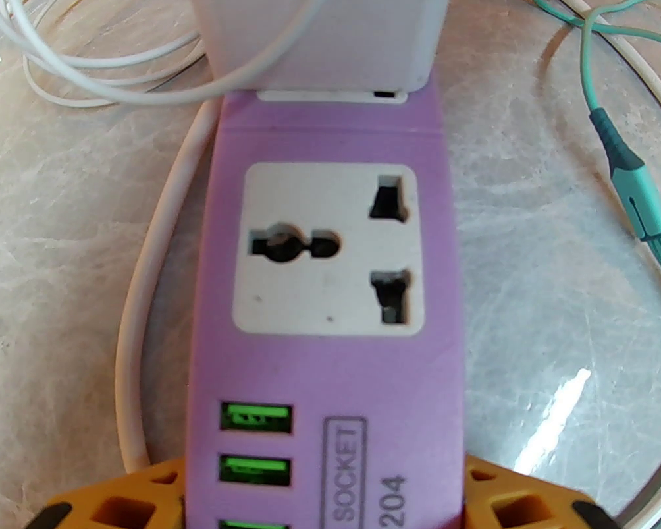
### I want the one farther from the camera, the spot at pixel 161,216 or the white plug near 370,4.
spot at pixel 161,216

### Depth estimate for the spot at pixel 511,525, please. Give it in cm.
7.1

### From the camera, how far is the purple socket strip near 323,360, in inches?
2.9

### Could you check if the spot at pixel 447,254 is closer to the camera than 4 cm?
No

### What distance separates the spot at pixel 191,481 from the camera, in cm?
6.5

